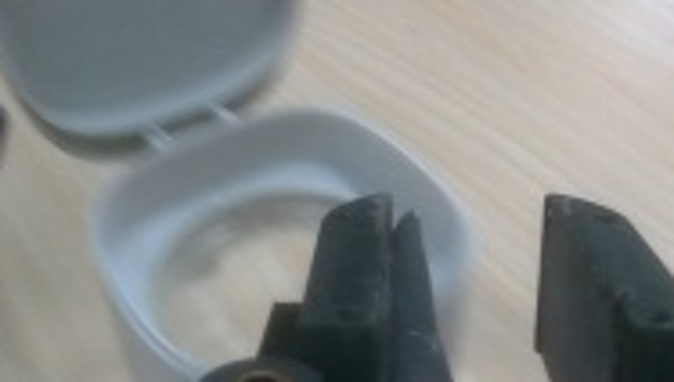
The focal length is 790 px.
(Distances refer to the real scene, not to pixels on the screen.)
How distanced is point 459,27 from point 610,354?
1.250 ft

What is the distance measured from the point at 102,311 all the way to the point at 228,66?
0.12 m

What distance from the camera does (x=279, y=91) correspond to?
392mm

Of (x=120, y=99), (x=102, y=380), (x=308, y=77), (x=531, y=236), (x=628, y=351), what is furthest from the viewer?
(x=308, y=77)

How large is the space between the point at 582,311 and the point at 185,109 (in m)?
0.14

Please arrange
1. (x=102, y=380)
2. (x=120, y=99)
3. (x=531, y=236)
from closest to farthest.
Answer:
(x=120, y=99), (x=102, y=380), (x=531, y=236)

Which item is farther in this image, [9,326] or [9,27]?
[9,326]

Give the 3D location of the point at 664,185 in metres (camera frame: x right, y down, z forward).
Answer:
(0.145, -0.002, 0.336)

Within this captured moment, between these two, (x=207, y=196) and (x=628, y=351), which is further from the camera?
(x=207, y=196)

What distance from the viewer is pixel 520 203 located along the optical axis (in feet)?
1.07

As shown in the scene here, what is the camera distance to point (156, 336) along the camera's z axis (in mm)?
153

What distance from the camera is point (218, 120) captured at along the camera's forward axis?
199 mm

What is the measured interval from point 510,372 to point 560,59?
0.21m

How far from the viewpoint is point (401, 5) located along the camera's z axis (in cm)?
45.5

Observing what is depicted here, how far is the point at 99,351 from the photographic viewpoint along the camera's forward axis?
274 mm

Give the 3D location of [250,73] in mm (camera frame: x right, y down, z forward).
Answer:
(-22, -30, 205)

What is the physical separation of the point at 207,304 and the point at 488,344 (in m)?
0.10

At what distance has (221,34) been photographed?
0.20 meters

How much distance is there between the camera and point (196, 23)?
0.20 m

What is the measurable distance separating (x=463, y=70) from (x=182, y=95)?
0.770 feet

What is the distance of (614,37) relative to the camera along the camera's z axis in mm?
430

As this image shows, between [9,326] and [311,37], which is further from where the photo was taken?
[311,37]

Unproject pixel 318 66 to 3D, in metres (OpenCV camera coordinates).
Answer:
(-0.008, -0.064, 0.408)
